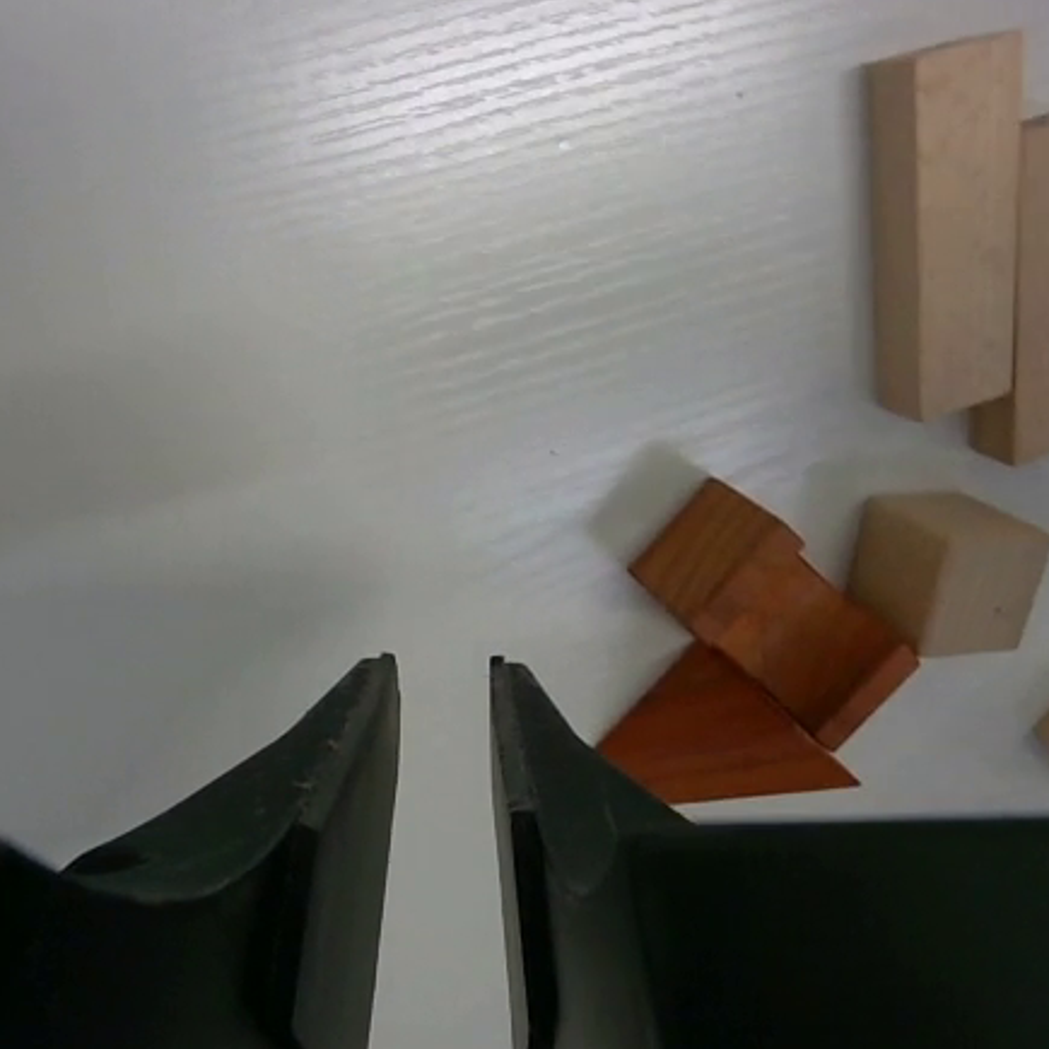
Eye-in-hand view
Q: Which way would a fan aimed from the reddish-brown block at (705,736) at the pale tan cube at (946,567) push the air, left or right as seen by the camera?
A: right
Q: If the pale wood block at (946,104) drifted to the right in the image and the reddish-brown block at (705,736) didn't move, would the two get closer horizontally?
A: no
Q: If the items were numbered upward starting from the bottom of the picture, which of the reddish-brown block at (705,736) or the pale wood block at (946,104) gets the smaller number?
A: the reddish-brown block
